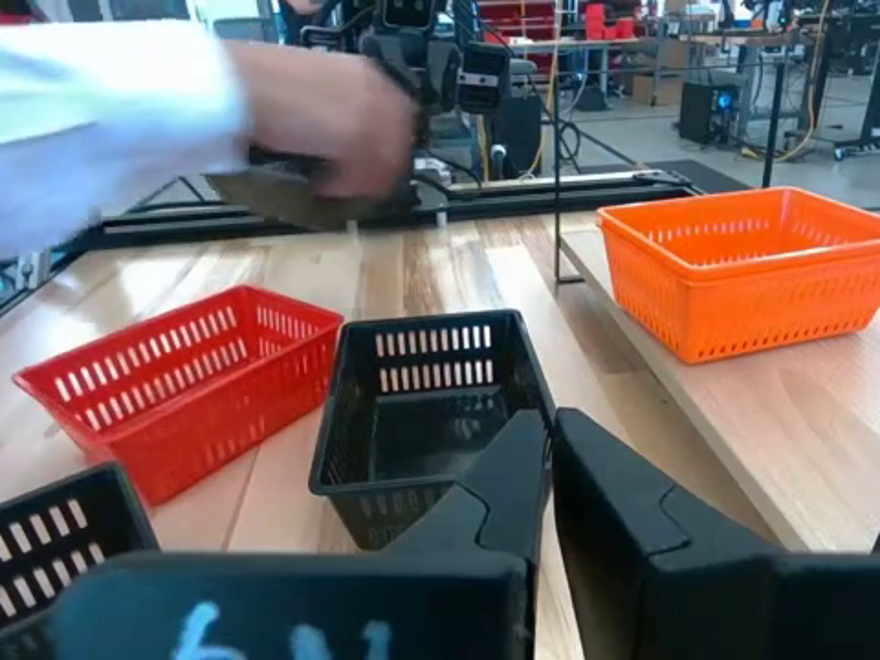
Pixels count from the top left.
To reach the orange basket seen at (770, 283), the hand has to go right.
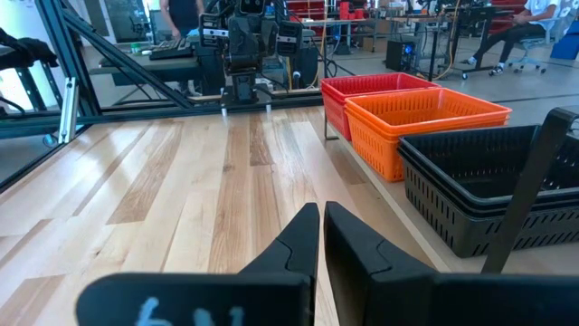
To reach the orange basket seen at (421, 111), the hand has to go right.
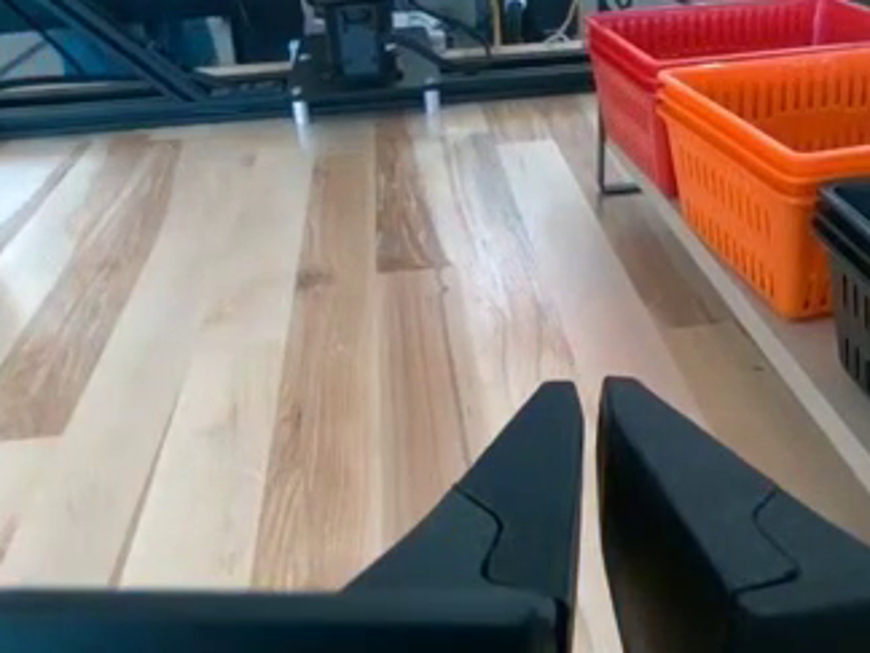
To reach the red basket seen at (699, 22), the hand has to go right.
